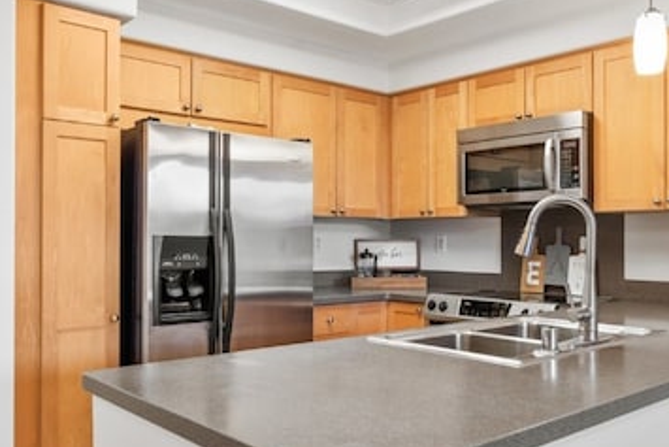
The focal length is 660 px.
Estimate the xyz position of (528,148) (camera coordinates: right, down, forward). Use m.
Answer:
(1.01, -0.39, 3.39)

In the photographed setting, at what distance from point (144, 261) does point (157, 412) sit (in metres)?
1.55

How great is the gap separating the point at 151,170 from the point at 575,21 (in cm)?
213

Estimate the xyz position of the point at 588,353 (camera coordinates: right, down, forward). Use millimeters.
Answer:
(685, 350, 1736)

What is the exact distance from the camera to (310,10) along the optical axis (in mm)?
3375

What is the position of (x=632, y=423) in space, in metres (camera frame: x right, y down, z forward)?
(0.72, 0.48, 1.54)

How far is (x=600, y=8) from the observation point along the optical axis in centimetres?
310

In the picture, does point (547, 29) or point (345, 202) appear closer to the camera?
point (547, 29)

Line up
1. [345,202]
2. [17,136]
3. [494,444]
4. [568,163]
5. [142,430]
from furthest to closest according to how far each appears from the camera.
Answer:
[345,202]
[568,163]
[17,136]
[142,430]
[494,444]

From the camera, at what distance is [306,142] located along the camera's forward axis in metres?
3.32

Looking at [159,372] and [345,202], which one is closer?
[159,372]

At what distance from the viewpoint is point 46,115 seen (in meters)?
2.61

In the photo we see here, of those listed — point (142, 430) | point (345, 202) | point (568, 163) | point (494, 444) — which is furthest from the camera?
point (345, 202)

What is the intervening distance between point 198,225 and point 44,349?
763 mm

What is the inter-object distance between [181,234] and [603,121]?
6.67 ft

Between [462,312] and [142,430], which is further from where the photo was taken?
[462,312]

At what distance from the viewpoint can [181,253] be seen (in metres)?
2.83

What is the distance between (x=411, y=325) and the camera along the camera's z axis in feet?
12.3

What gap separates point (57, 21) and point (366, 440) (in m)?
2.26

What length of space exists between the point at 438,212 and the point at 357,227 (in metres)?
0.72

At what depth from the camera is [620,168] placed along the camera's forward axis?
3.06m

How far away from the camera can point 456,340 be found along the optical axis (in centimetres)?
210

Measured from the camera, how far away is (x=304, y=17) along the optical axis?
3439 mm
